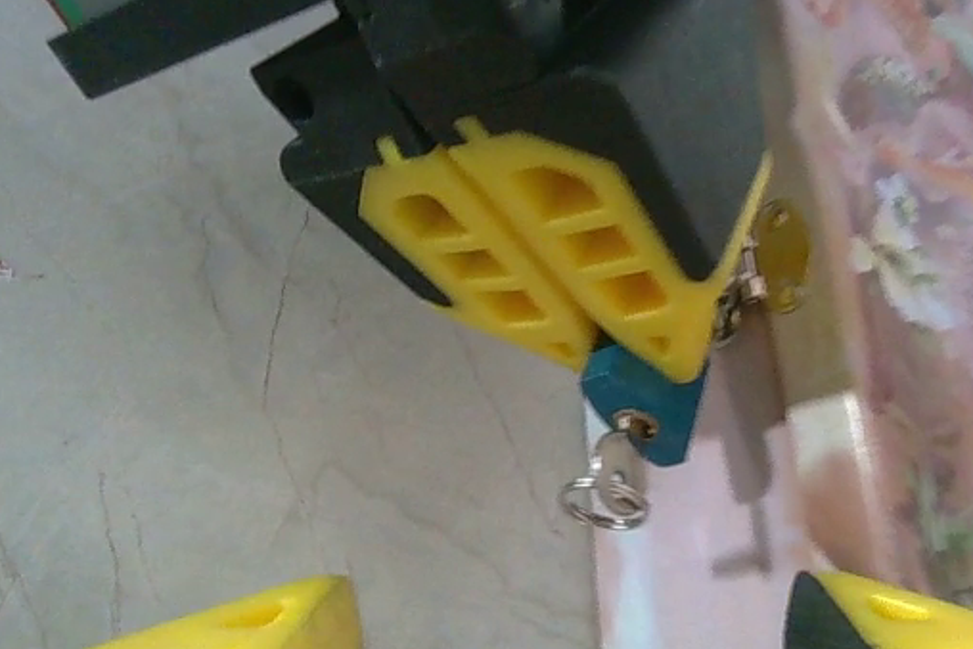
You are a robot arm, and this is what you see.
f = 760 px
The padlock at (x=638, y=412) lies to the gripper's right.
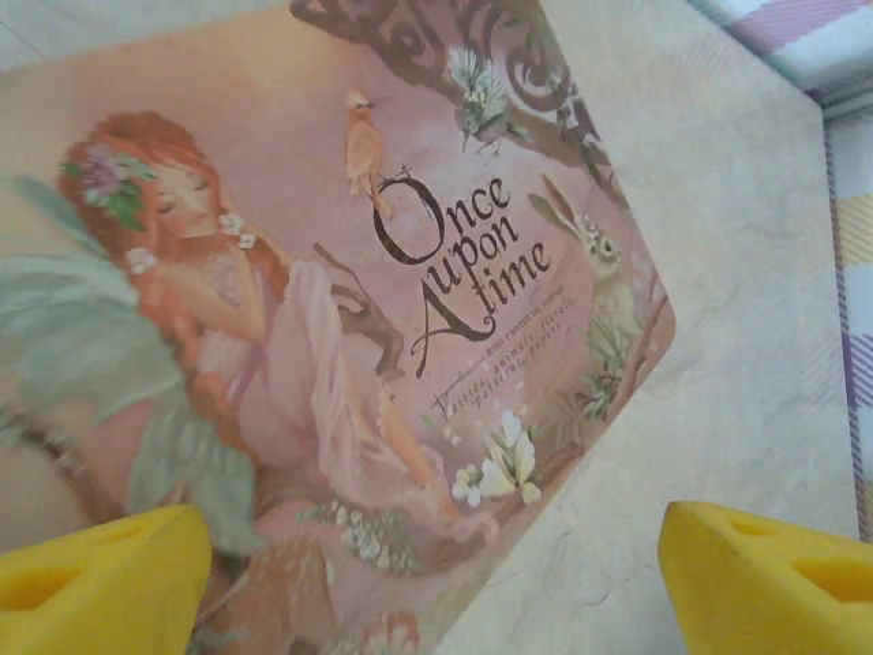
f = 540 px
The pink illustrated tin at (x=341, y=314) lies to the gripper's left.
